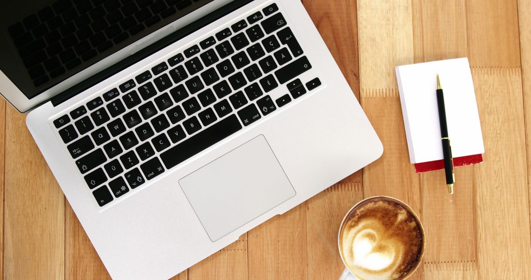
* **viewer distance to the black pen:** 55.2 cm
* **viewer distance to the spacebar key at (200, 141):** 52.9 cm
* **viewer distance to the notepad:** 56.5 cm
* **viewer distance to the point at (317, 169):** 53.8 cm
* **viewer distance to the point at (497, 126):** 58.4 cm
